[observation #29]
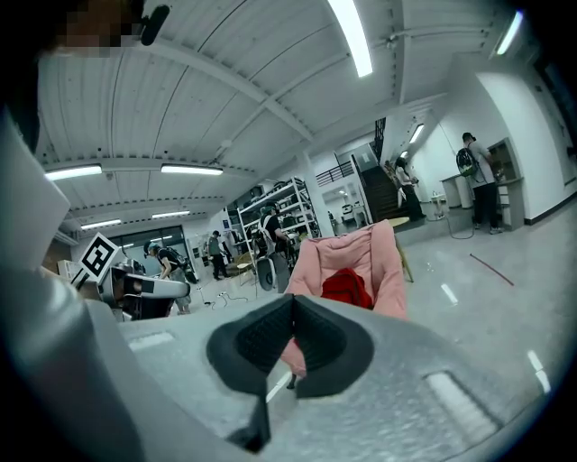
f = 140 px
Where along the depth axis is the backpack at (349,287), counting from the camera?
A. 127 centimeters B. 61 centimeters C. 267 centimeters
B

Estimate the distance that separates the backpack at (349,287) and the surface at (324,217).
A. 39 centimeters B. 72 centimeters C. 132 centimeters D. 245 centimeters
D

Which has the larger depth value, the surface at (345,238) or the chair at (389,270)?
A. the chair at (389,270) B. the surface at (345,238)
B

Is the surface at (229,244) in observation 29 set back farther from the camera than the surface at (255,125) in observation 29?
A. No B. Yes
B

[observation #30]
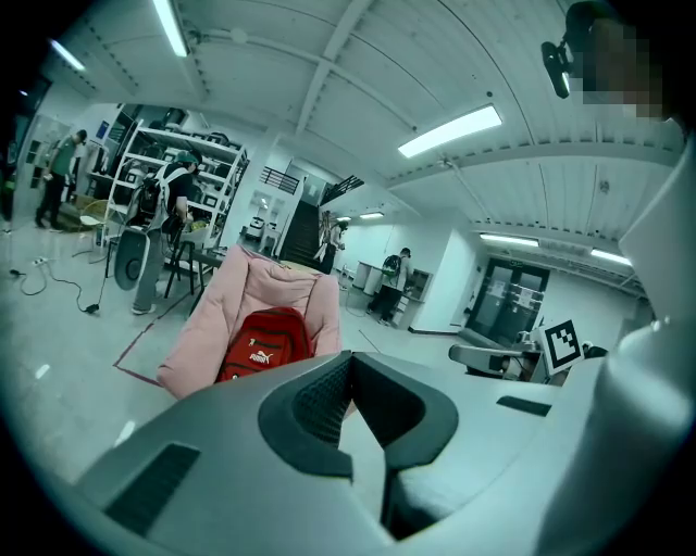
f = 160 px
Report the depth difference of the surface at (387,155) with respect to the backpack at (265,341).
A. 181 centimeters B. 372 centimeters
A

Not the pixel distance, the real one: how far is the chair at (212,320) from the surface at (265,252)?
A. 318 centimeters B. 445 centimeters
B

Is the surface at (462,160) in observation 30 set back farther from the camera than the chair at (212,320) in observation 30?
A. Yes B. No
A

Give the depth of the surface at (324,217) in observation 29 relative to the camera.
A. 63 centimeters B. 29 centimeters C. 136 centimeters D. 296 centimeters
D

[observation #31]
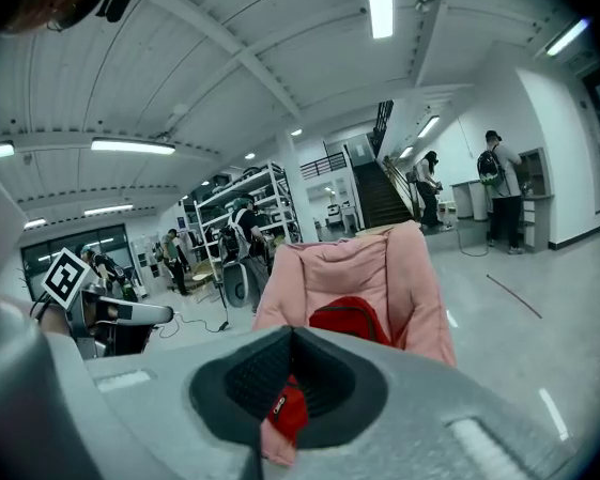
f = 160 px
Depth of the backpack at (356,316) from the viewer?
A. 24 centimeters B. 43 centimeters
B

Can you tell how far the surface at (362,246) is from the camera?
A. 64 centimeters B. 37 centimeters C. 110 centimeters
A

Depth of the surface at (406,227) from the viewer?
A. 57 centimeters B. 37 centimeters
A

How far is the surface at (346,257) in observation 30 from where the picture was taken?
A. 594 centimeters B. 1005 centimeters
A

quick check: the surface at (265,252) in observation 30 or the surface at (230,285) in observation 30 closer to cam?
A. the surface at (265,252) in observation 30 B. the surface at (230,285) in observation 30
B

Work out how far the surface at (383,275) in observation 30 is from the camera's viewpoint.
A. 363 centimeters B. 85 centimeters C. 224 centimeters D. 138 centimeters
A

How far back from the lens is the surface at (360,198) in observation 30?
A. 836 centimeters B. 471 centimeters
B

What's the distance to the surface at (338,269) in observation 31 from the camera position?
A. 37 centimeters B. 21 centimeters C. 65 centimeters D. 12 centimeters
C

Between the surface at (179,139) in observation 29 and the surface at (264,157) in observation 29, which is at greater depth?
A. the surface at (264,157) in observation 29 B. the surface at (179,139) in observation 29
A

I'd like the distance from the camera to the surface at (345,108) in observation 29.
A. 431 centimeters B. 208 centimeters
B

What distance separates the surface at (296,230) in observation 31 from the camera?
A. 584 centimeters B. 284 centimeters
B

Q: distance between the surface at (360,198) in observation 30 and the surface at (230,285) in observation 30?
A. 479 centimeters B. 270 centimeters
A

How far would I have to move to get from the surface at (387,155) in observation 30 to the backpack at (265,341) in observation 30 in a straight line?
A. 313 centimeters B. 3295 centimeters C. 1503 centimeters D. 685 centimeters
A

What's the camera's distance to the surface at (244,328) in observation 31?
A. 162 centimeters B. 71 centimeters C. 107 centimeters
A

